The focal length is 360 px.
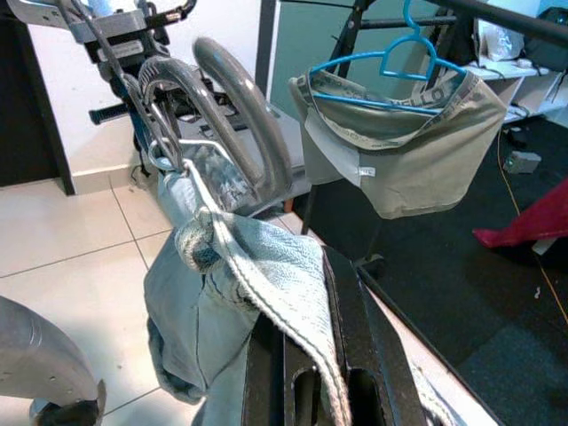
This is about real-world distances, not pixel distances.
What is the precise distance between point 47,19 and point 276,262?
1.117 feet

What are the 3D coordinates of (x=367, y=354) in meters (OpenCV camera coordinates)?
(0.016, 0.029, 0.068)

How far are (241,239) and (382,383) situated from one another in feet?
0.165

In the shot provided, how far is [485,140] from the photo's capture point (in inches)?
22.04

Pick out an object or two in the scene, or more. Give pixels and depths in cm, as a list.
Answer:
- waistband (258,257): 8.9 cm

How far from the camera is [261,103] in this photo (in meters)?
0.082

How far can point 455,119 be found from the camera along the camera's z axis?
552 millimetres

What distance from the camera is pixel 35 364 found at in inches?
16.86

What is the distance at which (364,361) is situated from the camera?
6.6 cm

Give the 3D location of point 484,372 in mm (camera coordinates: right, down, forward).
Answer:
(540, 450, 947)

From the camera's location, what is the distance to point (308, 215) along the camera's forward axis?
0.840 metres

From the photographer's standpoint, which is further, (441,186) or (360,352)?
(441,186)

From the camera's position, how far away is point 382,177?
0.619m

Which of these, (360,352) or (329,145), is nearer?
(360,352)

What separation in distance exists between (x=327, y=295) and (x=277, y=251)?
0.018 meters

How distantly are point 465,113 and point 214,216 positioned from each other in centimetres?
55.5

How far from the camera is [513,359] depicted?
0.985 metres
